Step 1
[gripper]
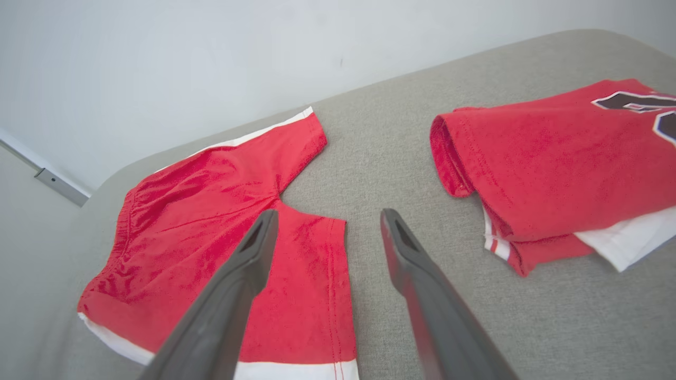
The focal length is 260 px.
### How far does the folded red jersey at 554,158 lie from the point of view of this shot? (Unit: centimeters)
18.7cm.

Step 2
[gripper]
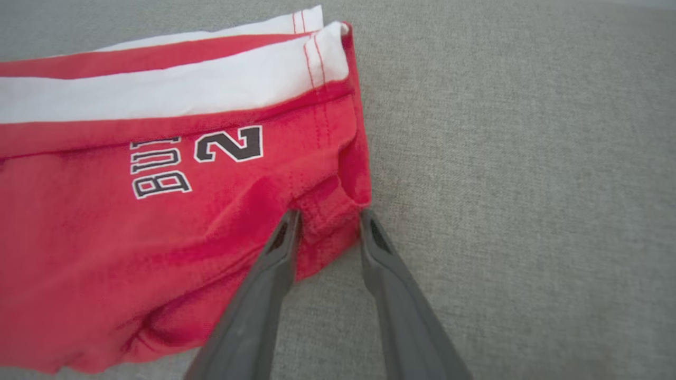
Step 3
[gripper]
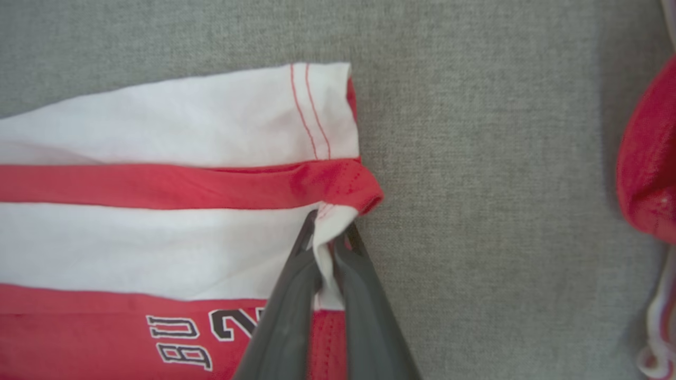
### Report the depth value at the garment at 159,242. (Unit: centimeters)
9.9cm.

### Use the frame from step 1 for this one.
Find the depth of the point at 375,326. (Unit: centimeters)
19.2cm.

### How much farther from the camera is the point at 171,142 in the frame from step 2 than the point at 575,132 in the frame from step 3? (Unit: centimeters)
2.8cm.

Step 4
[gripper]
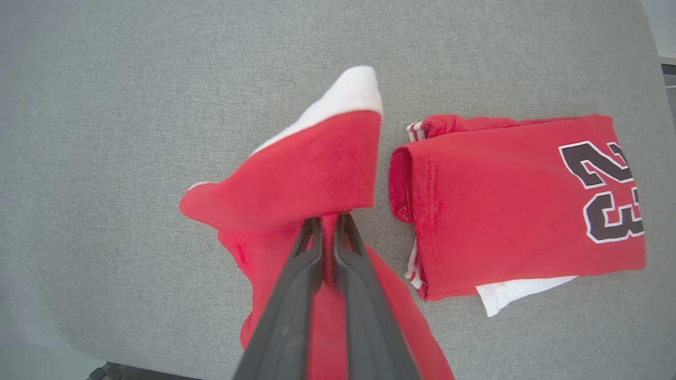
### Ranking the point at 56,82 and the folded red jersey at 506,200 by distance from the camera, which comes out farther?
The point at 56,82.

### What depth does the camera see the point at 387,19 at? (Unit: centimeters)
27.0cm.

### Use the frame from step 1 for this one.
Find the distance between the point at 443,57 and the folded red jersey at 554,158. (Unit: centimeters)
43.1cm.

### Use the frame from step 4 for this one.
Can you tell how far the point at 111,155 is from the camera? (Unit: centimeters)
26.0cm.

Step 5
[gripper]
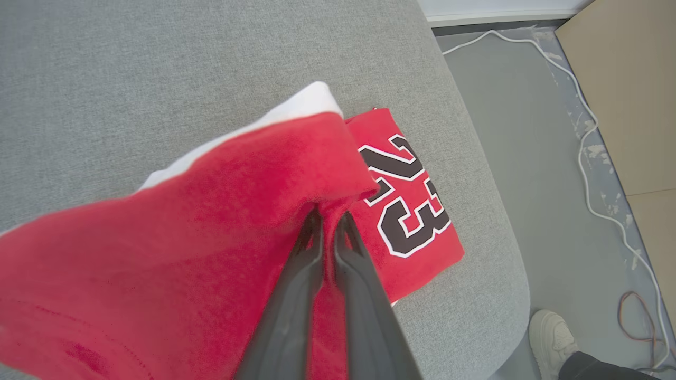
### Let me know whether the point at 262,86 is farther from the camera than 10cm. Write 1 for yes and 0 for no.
1

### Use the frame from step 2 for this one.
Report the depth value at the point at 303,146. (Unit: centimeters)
10.4cm.

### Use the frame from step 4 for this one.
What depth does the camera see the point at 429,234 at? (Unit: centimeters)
20.7cm.

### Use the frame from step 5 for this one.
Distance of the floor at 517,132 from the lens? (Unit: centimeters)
71.1cm.

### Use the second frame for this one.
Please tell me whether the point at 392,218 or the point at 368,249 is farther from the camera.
The point at 392,218.

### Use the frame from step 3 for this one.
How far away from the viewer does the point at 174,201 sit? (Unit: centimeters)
9.7cm.

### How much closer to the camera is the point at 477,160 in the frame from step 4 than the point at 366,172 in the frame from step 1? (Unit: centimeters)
8.7cm.

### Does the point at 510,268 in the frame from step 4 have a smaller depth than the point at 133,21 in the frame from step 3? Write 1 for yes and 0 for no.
0

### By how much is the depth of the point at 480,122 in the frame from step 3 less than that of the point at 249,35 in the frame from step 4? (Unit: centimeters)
18.6cm.

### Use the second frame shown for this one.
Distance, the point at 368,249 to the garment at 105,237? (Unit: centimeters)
9.9cm.

